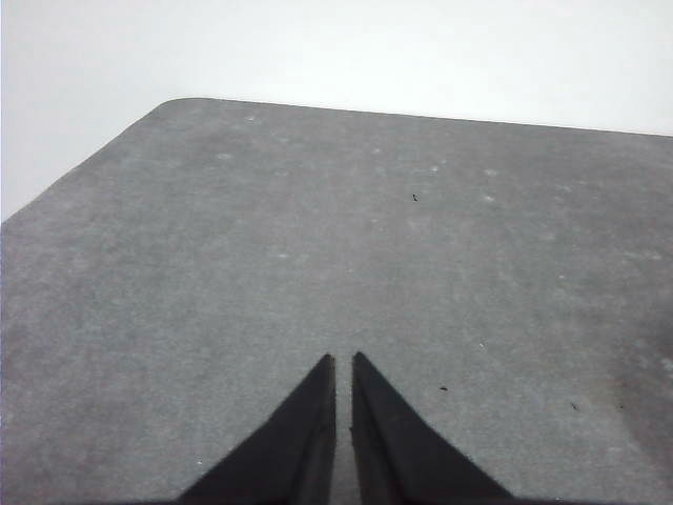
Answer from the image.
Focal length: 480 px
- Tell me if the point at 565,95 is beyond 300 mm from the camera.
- Yes
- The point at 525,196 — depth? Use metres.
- Approximately 0.502 m
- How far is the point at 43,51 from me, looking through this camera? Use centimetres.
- Approximately 67.3 cm
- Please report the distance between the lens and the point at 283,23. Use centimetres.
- Approximately 66.2 cm
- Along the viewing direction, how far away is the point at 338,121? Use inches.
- Approximately 26.6 in
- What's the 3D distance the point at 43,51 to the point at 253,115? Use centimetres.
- Approximately 30.8 cm
